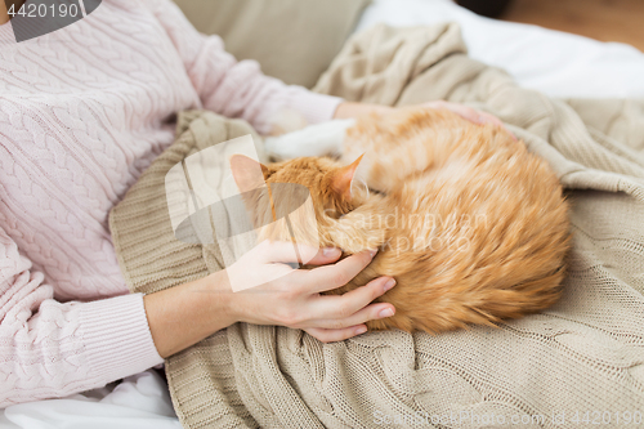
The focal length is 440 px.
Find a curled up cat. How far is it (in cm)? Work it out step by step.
Pixel: (432, 217)
Endpoints: (236, 155), (563, 258)
Apparent size = √((563 - 236)² + (258 - 155)²) = 343 px
True size ≈ 36.0 cm
Distance from the camera = focal length × true size / apparent size = 440 × 36.0 / 343 = 46.2 cm
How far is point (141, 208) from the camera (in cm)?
52.9
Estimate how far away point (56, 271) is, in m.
0.505
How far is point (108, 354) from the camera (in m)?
0.469
